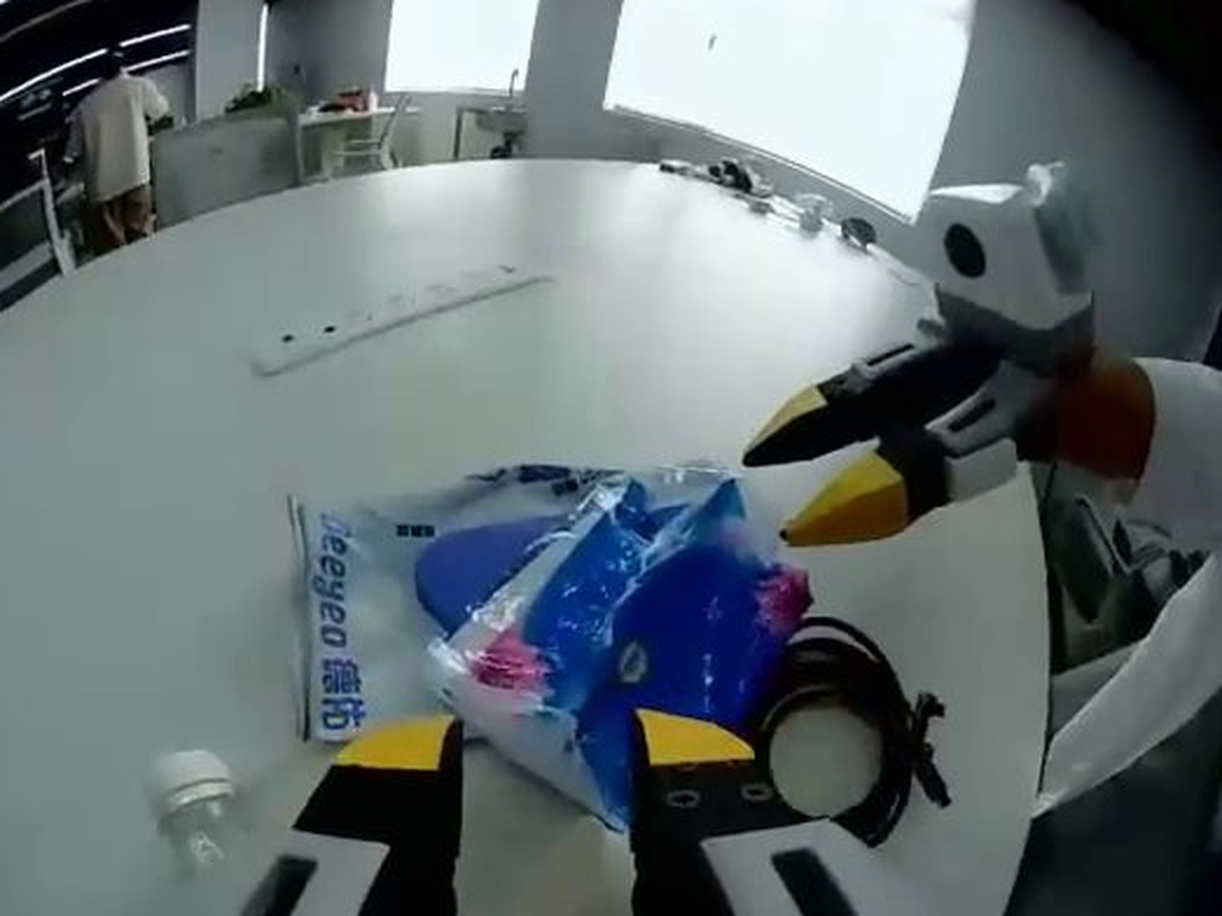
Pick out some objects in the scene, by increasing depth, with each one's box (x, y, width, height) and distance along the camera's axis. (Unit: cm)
clear plastic bottle: [150, 750, 93, 126]; 9.4 cm
blue plastic package: [432, 479, 379, 348]; 16.3 cm
white wet wipes pack: [290, 465, 441, 276]; 18.8 cm
black coiled cable: [748, 617, 203, 229]; 19.5 cm
white power strip: [250, 264, 301, 112]; 30.8 cm
chair: [278, 89, 42, 98]; 92.7 cm
chair: [327, 93, 84, 82]; 195.4 cm

